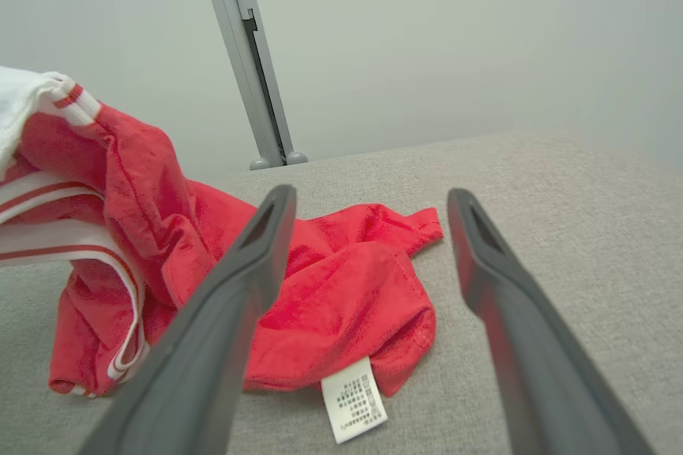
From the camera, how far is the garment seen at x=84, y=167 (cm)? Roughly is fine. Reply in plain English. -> Maybe 18 cm.
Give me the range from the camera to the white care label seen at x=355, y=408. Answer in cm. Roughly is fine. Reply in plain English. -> It's 18 cm away.
